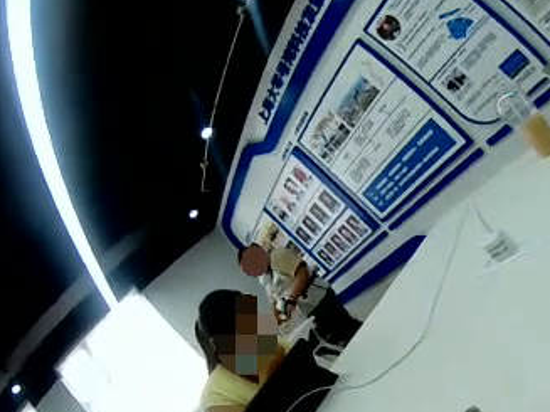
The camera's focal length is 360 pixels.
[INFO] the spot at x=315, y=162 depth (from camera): 321.4 centimeters.
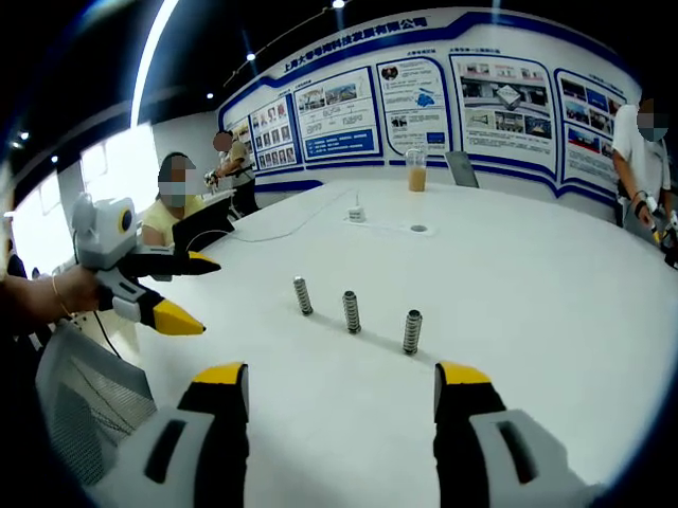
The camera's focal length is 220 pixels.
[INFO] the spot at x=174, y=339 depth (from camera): 27.0 centimeters.
